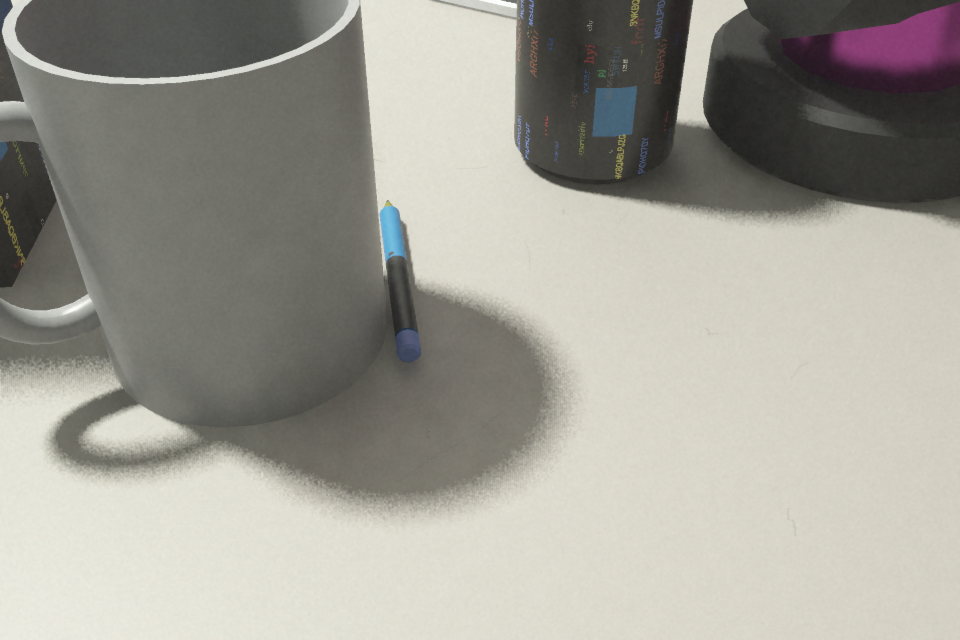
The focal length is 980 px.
1. Is pixel x=644, y=454 farther from the camera than the pen at x=399, y=285, or is it the other way around?
pen at x=399, y=285
2. Next, the distance between pixel x=366, y=3 and the pen at x=399, y=285. (Unit: cm) Just the number.
26.9
3. how far away is pixel x=392, y=237 from the camera in this shot
(Unit: cm) Just the number.
35.6
4. Which is the closer of the two, pixel x=366, y=3 or pixel x=647, y=49?
pixel x=647, y=49
5. Guess how far pixel x=569, y=617 is from the lens. (Unit: cm) Just the number.
24.3
6. Give me the depth of pixel x=941, y=104. (Unit: cm) Just the number.
37.5
